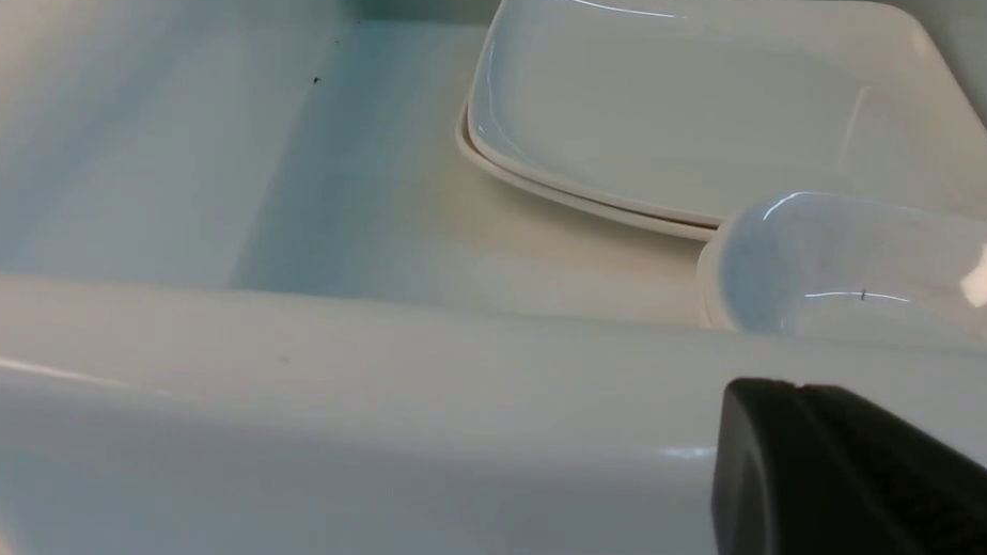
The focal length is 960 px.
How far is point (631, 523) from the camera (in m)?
0.134
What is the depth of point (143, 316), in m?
0.150
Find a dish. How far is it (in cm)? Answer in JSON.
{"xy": [672, 104], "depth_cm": 47.7}
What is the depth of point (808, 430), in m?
0.099
